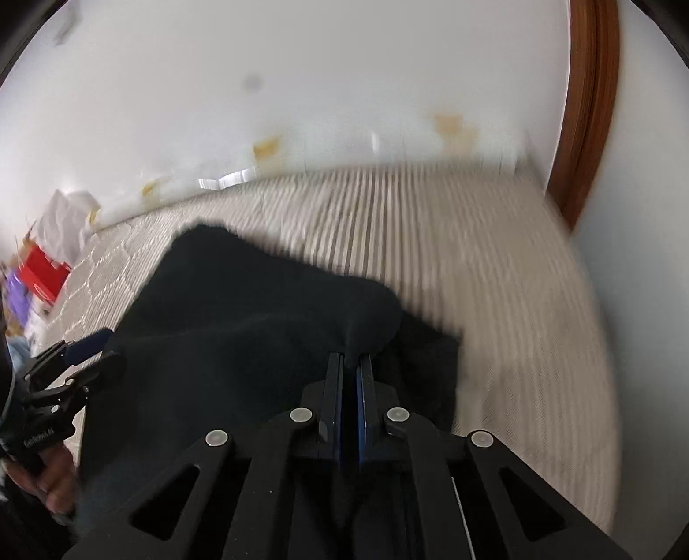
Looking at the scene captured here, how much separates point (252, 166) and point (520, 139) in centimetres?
41.6

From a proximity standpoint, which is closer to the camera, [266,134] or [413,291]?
[413,291]

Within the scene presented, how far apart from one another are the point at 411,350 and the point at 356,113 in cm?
31.6

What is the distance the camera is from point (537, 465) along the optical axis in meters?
0.118

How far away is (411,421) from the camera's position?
0.236 feet

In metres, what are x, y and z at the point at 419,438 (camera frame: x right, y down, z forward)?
(0.021, 0.044, 0.064)

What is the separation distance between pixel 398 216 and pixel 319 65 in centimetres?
23.3

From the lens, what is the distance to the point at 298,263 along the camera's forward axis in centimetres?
24.3

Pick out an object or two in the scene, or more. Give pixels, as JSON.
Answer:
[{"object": "red box", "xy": [44, 274]}, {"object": "garment", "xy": [238, 327]}]

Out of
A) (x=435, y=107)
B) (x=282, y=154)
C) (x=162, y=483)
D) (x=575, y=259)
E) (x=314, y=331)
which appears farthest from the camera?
(x=282, y=154)

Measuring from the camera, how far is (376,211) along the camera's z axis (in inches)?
11.57

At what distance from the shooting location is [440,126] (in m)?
0.318

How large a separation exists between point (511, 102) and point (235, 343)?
433 mm

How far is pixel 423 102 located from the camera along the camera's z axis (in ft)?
0.983

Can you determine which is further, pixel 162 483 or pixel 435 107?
pixel 435 107

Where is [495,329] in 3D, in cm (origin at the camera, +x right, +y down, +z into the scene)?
(12.0, 3.8, 19.0)

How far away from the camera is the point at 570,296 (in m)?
0.190

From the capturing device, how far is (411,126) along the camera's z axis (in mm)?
327
